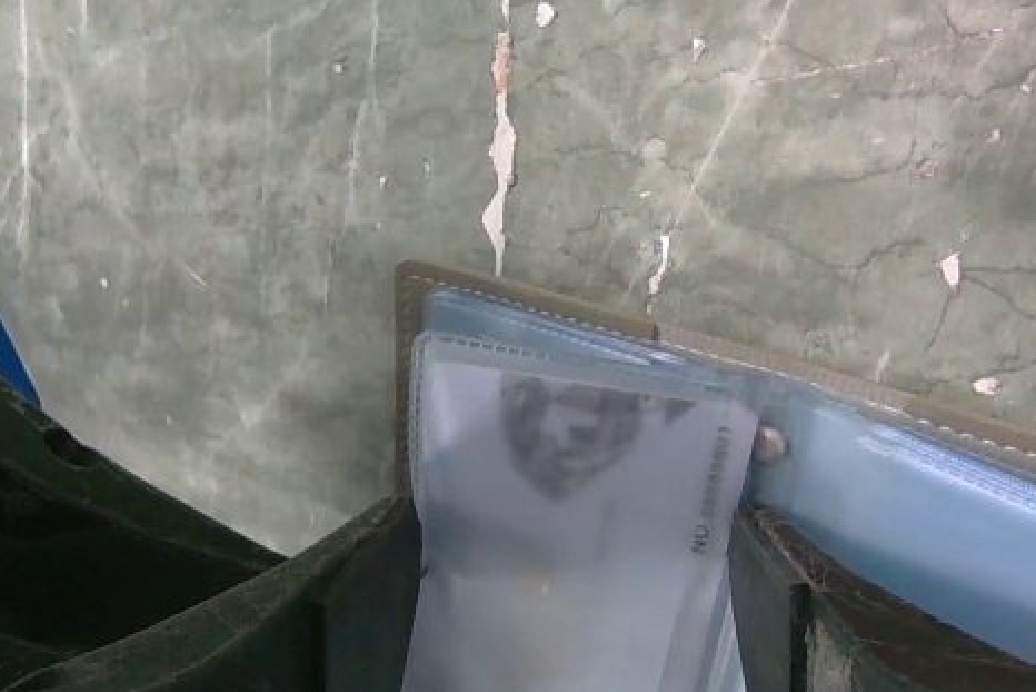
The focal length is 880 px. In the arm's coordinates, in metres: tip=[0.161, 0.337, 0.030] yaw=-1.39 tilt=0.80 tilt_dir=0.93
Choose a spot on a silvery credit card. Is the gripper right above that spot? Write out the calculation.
Silvery credit card: at (576, 483)
Where the gripper would land: (592, 510)
Gap right in the image ≈ -0.001 m
Gap up in the image ≈ 0.006 m
Image right, in the arm's axes = (cos(yaw), sin(yaw)) = (cos(-1.39), sin(-1.39)) = (0.180, -0.984)
Image up, in the arm's axes = (-sin(yaw), cos(yaw)) = (0.984, 0.180)
Move = gap right × image right + gap up × image up = -0.001 × (0.180, -0.984) + 0.006 × (0.984, 0.180) = (0.006, 0.002) m
Target = tip + move = (0.161, 0.337) + (0.006, 0.002) = (0.167, 0.339) m
Length of the move = √(0.006² + 0.002²) = 0.006 m
Lined up (within 0.02 m)? 0.006 < 0.02, so yes
